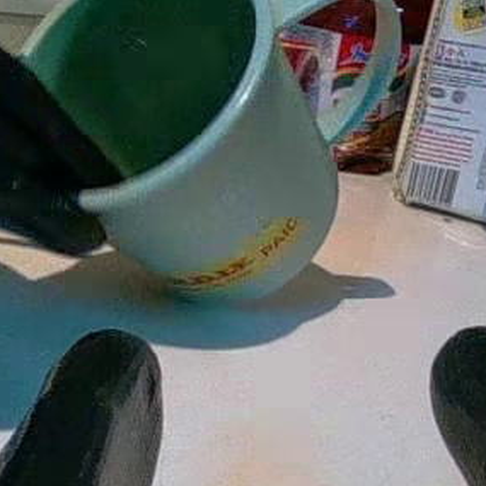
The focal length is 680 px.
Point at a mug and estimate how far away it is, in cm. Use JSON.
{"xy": [159, 53], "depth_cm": 23.1}
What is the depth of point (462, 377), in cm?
9.6
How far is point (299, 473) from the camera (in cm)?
16.1
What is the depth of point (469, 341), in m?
0.10
